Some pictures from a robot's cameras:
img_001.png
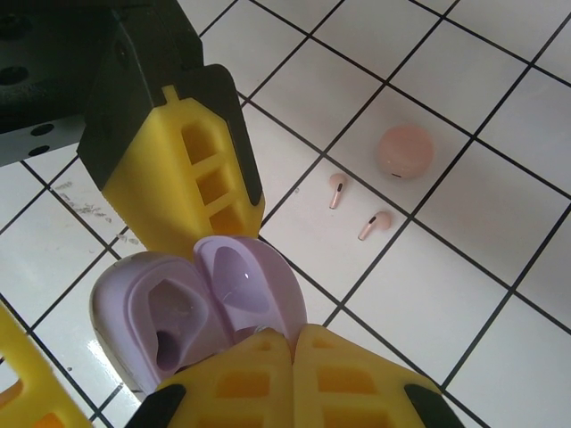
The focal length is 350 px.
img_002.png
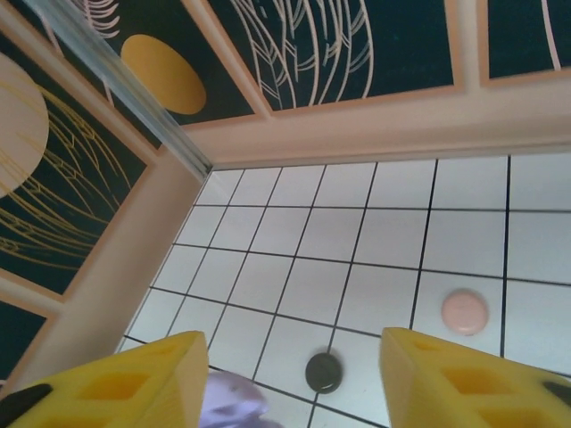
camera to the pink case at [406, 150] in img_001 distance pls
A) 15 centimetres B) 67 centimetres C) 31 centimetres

C

